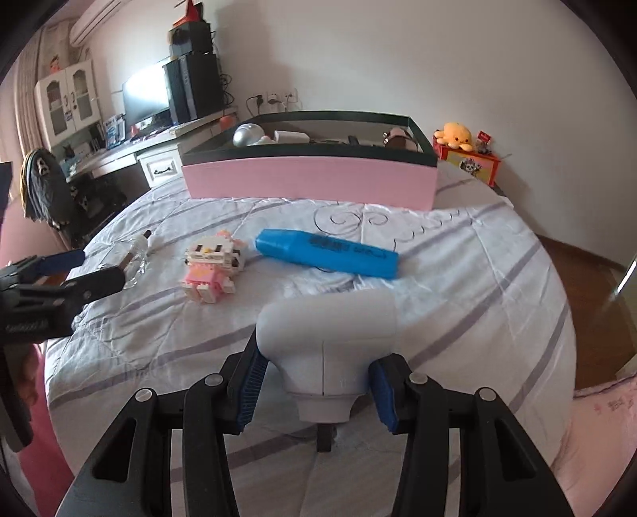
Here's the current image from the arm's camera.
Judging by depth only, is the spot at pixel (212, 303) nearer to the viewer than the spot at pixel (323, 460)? No.
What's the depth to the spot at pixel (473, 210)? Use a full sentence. The camera depth at the spot at pixel (473, 210) is 21.3 centimetres.
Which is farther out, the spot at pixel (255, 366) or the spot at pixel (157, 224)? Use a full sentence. In terms of distance to the camera, between the spot at pixel (255, 366) and the spot at pixel (157, 224) the larger belongs to the spot at pixel (157, 224).
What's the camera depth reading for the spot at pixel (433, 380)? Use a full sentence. From the viewpoint of this photo, the spot at pixel (433, 380) is 7.1 centimetres away.
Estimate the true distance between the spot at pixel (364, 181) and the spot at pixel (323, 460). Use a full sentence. In the real scene, the spot at pixel (364, 181) and the spot at pixel (323, 460) are separated by 21.8 centimetres, point to point.
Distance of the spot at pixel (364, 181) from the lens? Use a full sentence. From the lens, the spot at pixel (364, 181) is about 21.6 centimetres away.
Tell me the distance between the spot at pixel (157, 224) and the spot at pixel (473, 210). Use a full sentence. distance from the spot at pixel (157, 224) to the spot at pixel (473, 210) is roughly 34.9 centimetres
